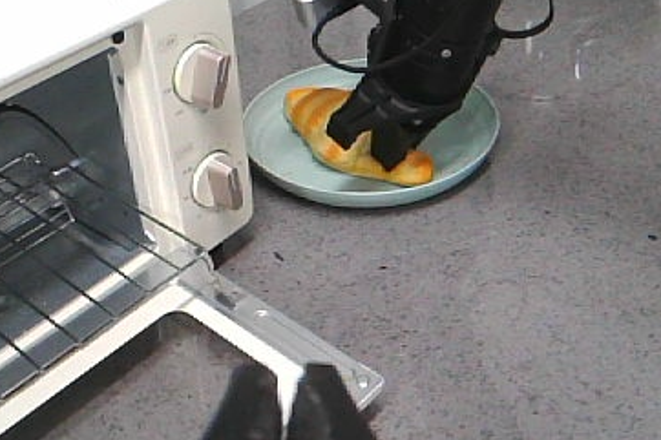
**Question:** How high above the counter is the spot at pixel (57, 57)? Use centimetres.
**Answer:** About 19.7 cm.

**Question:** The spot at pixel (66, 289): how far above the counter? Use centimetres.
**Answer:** About 3.6 cm.

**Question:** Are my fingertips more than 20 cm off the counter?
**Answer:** Yes.

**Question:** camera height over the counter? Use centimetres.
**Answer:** About 39.0 cm.

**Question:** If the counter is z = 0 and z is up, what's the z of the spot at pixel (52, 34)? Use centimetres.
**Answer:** About 20.1 cm.

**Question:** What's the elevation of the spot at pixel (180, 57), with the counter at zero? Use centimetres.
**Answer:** About 16.5 cm.

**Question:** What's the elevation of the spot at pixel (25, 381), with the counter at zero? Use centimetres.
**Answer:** About 4.0 cm.

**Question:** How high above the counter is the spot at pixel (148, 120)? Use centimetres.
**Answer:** About 13.4 cm.

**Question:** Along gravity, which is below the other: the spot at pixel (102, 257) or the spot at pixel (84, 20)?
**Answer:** The spot at pixel (102, 257).

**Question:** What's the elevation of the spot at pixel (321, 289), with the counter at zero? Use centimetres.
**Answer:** About 0.0 cm.

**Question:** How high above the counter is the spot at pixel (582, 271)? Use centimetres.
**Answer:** About 0.0 cm.

